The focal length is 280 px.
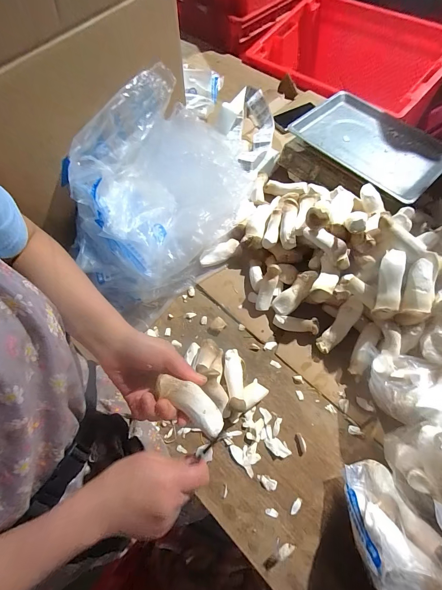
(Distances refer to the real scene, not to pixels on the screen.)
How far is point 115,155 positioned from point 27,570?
0.553 metres

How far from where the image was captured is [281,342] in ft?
1.845

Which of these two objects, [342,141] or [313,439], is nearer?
[313,439]

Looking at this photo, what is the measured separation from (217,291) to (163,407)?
33.4cm

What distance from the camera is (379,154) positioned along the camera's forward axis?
0.676 metres

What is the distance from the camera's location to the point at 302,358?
1.793ft

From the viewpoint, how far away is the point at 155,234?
533 mm

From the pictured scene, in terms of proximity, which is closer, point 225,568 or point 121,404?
point 121,404

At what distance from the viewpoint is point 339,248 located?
0.509 metres

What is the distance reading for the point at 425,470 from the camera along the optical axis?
0.371 metres

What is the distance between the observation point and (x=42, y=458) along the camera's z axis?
293 millimetres

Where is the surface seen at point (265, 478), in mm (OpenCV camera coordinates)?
(72, 299, 458)

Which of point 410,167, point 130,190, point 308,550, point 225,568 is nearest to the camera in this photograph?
point 308,550

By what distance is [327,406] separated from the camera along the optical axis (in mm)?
510

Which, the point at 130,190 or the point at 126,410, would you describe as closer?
the point at 126,410

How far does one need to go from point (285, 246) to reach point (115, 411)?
429 millimetres

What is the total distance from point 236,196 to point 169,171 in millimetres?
137

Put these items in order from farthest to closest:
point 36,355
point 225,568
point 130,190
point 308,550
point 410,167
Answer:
point 225,568 > point 410,167 > point 130,190 > point 308,550 > point 36,355

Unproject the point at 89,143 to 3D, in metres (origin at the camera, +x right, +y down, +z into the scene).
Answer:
(-0.220, -0.253, 0.470)

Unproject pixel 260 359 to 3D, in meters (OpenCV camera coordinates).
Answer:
(0.077, 0.126, 0.548)

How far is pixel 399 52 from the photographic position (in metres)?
1.114

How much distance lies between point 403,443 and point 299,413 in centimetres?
15.6

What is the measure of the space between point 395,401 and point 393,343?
0.319 feet
